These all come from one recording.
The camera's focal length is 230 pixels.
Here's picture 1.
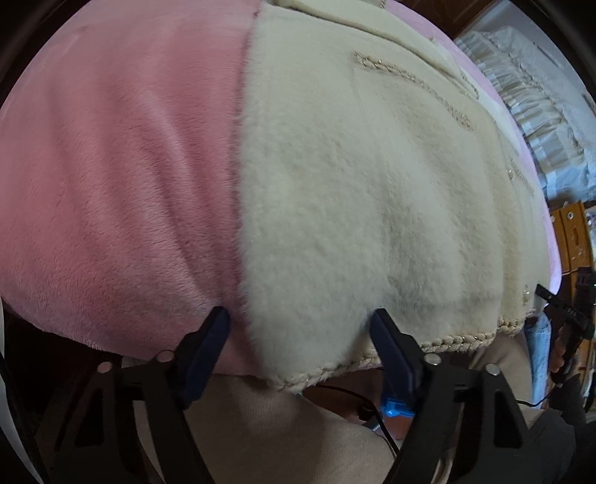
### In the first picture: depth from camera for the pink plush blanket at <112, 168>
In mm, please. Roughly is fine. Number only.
82

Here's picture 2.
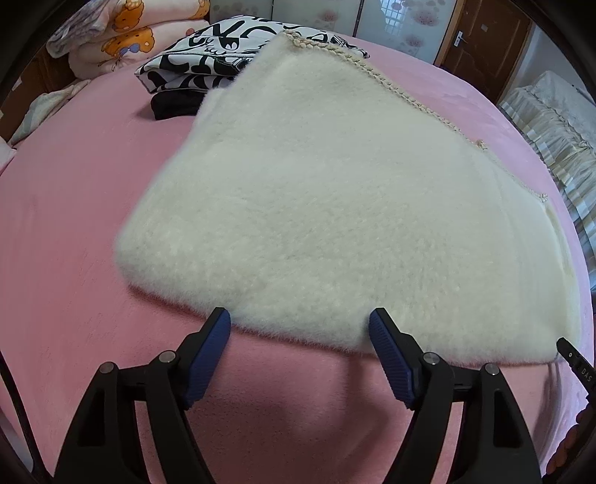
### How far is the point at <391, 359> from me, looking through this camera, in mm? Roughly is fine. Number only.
82

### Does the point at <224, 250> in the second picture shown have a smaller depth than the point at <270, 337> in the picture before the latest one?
nope

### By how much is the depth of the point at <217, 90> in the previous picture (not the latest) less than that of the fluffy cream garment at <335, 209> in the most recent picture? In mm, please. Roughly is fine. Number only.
45

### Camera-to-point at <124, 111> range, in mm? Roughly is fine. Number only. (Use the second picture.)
248

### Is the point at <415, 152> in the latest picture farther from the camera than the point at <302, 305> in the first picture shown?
yep

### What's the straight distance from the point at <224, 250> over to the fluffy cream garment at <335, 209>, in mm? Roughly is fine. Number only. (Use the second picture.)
73

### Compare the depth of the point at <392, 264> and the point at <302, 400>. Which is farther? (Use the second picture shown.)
point at <392, 264>

